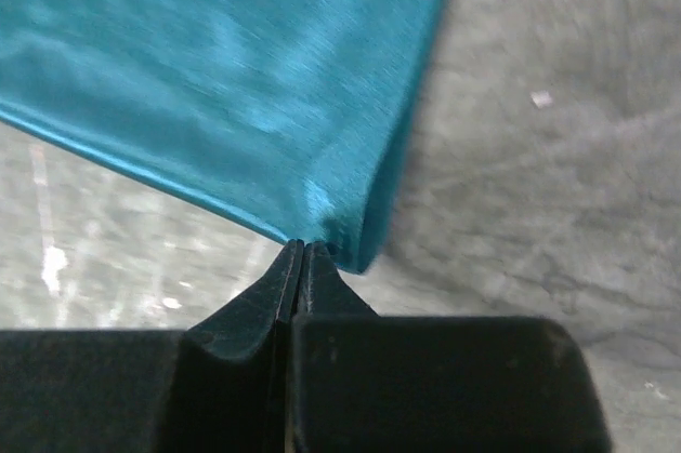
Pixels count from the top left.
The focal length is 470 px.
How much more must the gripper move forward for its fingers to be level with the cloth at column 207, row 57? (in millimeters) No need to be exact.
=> approx. 61mm
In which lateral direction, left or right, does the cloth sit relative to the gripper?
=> left
